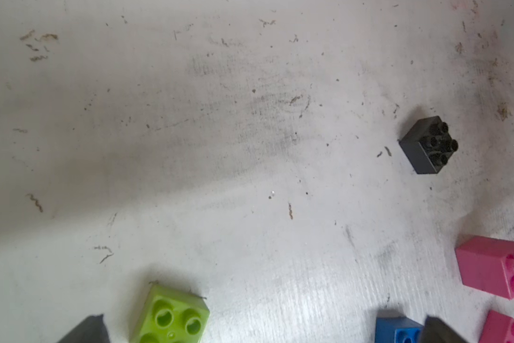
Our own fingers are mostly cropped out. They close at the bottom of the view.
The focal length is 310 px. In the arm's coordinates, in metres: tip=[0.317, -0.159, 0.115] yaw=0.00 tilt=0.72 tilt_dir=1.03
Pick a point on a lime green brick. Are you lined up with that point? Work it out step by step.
Lime green brick: pixel (169, 328)
Spot straight below the gripper: (193, 267)
Error right in the image ≈ -0.016 m
Error up in the image ≈ -0.024 m
Image right, in the arm's axes = (cos(yaw), sin(yaw)) = (cos(0.00), sin(0.00)) = (1.000, 0.000)
Image up, in the arm's axes = (-sin(yaw), cos(yaw)) = (0.000, 1.000)
Move = error right × image right + error up × image up = -0.016 × (1.000, 0.000) + (-0.024) × (0.000, 1.000) = (-0.016, -0.024) m
Target = tip + move = (0.317, -0.159) + (-0.016, -0.024) = (0.301, -0.183) m
Length of the move = √((-0.016)² + (-0.024)²) = 0.029 m
Lined up (within 0.02 m)? 0.029 ≥ 0.02, so no
